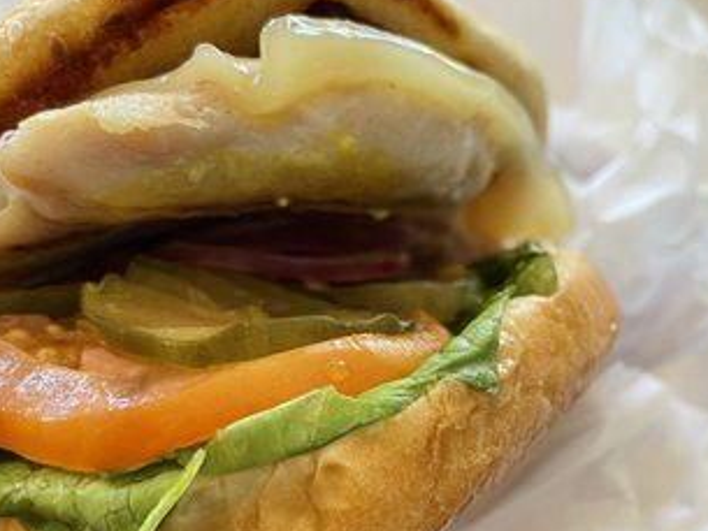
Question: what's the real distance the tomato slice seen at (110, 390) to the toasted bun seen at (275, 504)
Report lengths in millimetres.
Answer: 26 millimetres

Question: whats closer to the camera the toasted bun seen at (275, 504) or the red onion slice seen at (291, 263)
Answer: the toasted bun

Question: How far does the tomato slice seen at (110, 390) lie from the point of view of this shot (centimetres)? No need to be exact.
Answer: 24 centimetres

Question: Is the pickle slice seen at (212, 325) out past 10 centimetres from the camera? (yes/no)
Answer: yes

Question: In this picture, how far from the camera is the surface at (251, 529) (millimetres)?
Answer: 240 millimetres

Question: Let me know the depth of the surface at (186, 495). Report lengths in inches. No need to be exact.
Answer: 9 inches

